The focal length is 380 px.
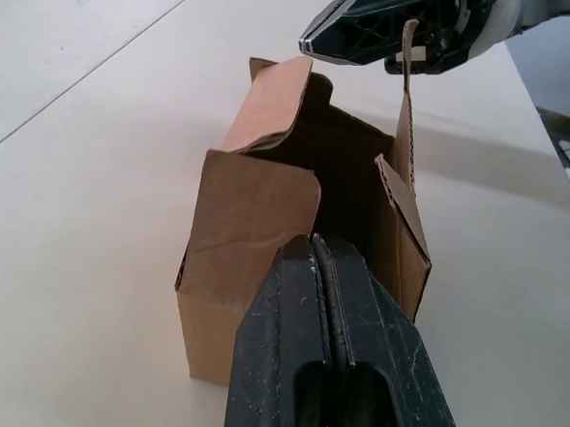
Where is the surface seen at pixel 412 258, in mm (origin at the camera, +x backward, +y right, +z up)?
(-99, 33, -11)

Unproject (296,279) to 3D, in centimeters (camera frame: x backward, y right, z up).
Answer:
(-7.1, 0.2, -1.2)

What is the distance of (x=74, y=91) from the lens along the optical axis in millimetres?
279

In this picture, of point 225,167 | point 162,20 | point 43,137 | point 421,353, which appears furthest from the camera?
point 162,20

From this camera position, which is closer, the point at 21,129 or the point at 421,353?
the point at 421,353

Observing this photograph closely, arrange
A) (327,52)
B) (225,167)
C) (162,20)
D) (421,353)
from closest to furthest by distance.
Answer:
1. (421,353)
2. (225,167)
3. (327,52)
4. (162,20)

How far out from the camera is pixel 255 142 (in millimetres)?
111

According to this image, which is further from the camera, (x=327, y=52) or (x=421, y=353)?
(x=327, y=52)

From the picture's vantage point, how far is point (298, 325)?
6.1 cm

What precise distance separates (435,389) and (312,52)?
0.468ft

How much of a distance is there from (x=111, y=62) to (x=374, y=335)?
13.24 inches

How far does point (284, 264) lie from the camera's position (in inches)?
2.96

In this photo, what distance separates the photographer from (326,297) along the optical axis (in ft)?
0.228

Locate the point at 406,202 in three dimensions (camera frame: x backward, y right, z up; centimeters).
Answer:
(-10.7, 3.4, 0.3)

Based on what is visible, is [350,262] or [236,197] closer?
[350,262]

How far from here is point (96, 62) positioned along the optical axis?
1.018 ft

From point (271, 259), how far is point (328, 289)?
0.123ft

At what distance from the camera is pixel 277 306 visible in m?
0.067

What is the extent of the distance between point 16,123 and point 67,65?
82mm

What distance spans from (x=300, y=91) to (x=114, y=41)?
29.6cm

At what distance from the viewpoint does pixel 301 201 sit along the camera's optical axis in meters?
0.103

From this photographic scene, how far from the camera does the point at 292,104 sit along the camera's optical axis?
0.117m

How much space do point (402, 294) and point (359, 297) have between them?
44 millimetres
